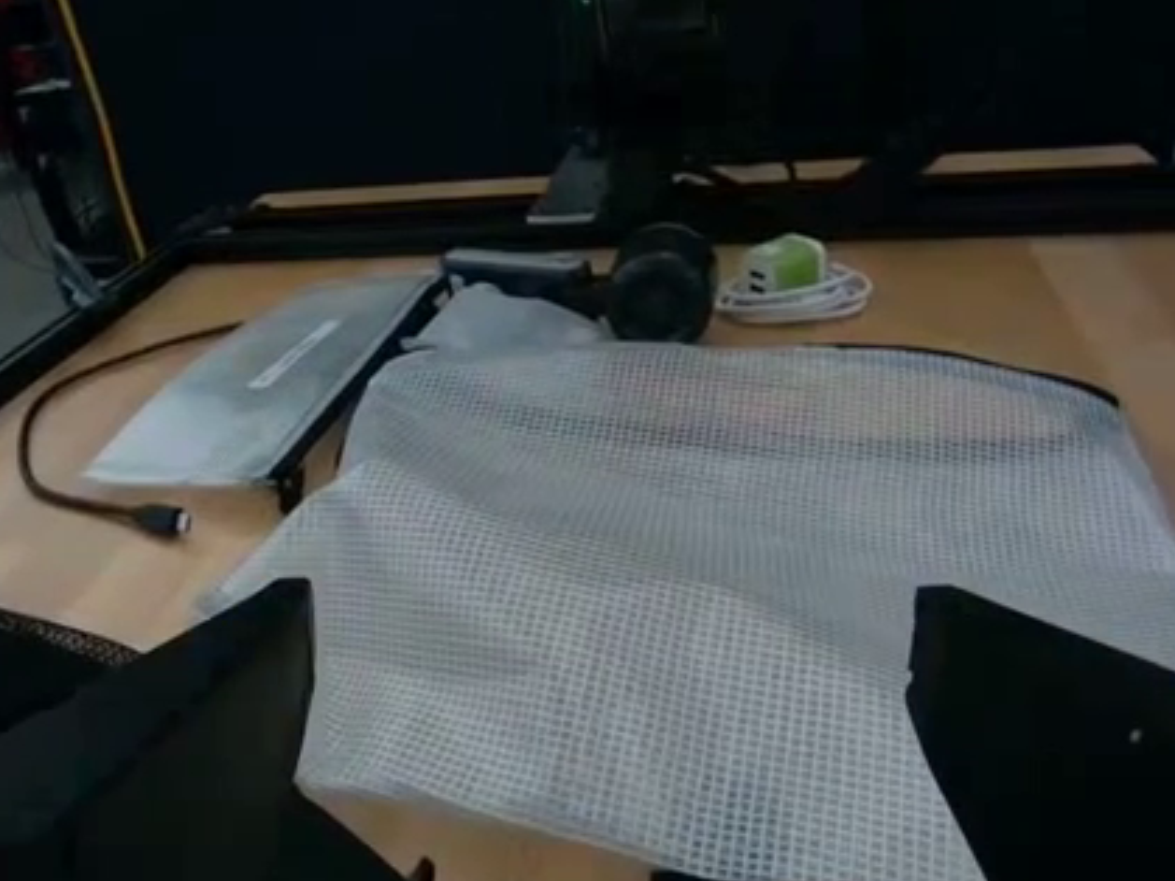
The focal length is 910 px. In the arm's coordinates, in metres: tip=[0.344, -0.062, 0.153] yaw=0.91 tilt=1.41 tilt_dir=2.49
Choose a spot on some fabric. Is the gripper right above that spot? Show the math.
Fabric: pixel (629, 531)
Spot straight below the gripper: below the image
Error right in the image ≈ 0.027 m
Error up in the image ≈ 0.208 m
Image right, in the arm's axes = (cos(yaw), sin(yaw)) = (cos(0.91), sin(0.91)) = (0.614, 0.790)
Image up, in the arm's axes = (-sin(yaw), cos(yaw)) = (-0.790, 0.614)
Move = error right * image right + error up * image up = 0.027 * (0.614, 0.790) + 0.208 * (-0.790, 0.614) = (-0.148, 0.149) m
New position = tip + move = (0.344, -0.062) + (-0.148, 0.149) = (0.196, 0.087) m
Length of the move = sqrt((-0.148)^2 + 0.149^2) = 0.210 m
Lined up (within 0.02 m)? 0.210 >= 0.02, so no
